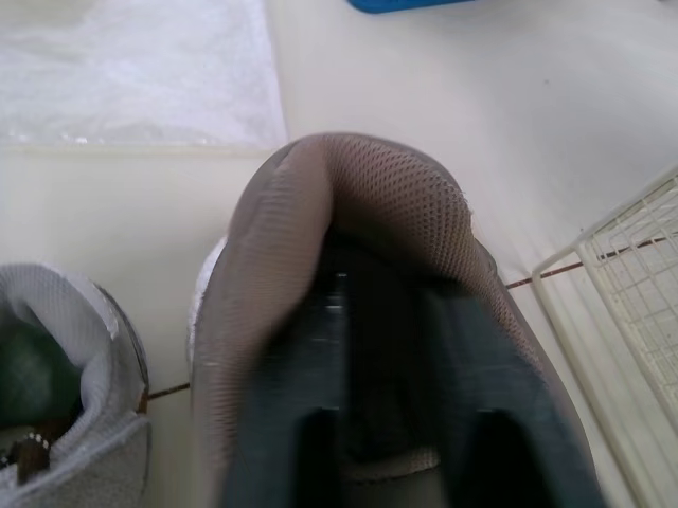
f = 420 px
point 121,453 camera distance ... 93 mm
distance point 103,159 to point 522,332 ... 181 mm
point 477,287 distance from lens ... 82 mm
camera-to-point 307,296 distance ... 74 mm
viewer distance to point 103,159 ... 181 mm
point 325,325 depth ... 68 mm
